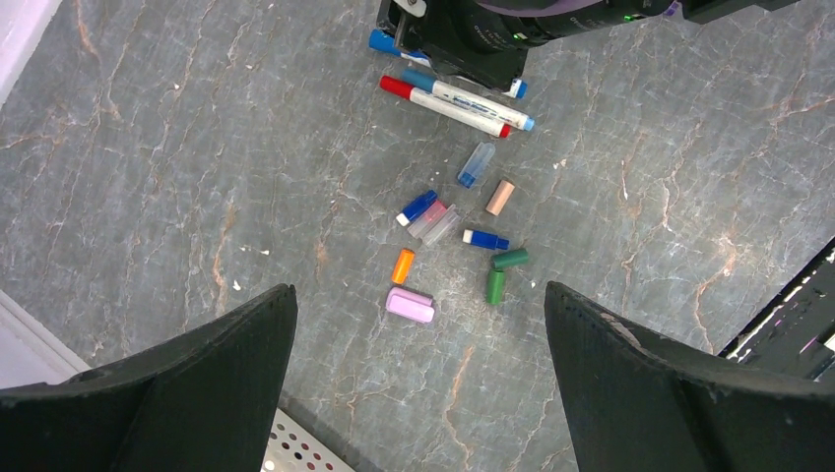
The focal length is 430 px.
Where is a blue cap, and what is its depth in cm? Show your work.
Location: (418, 79)
Edge pixels: (403, 73), (432, 85)
Size in pixels = √((432 − 403)² + (85 − 73)²) = 31 px
Real size ≈ 2.8 cm
Depth = focal length × real size ÷ size in pixels = 430 × 2.8 ÷ 31 = 38.8 cm
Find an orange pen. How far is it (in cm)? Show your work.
Location: (407, 255)
Edge pixels: (396, 282), (409, 250)
Size in pixels = √((409 − 396)² + (282 − 250)²) = 35 px
Real size ≈ 3.2 cm
Depth = focal length × real size ÷ size in pixels = 430 × 3.2 ÷ 35 = 39.3 cm
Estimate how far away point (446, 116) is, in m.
0.38
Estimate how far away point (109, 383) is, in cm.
6.7
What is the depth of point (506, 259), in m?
0.37
